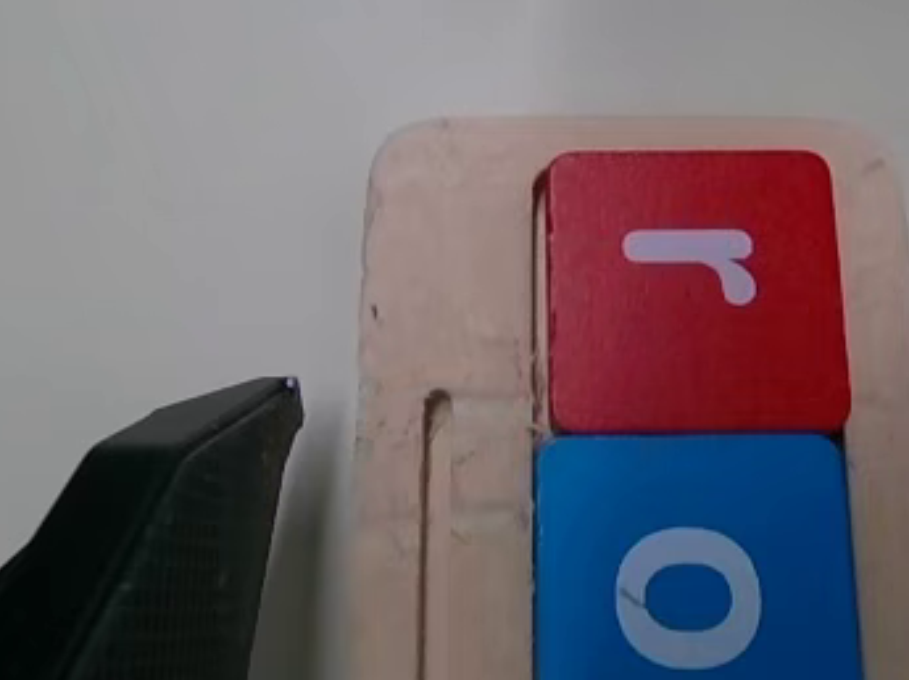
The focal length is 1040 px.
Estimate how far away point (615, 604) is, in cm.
9.5
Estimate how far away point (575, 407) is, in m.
0.101
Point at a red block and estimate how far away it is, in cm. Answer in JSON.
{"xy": [694, 259], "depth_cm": 10.5}
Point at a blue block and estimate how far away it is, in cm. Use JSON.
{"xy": [699, 628], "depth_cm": 9.4}
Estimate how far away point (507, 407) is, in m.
0.104
